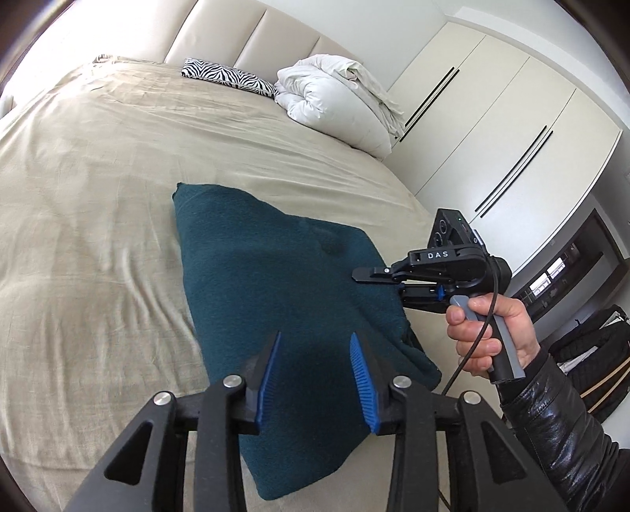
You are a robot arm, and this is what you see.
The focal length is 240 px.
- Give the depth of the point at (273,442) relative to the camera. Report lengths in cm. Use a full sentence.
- Relative to the camera, the point at (273,442) sits at a depth of 10.0cm.
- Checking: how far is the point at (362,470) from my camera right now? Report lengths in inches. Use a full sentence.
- Along the camera's viewing axis, the point at (362,470) is 6.3in out.
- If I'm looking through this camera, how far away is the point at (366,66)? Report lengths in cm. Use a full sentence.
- The depth of the point at (366,66) is 159.6cm.
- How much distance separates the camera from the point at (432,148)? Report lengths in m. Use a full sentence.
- The distance from the camera to the point at (432,148) is 1.704m.
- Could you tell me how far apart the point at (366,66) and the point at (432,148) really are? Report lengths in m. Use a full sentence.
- The distance of the point at (366,66) from the point at (432,148) is about 0.999m.
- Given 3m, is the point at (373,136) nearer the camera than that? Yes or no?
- Yes
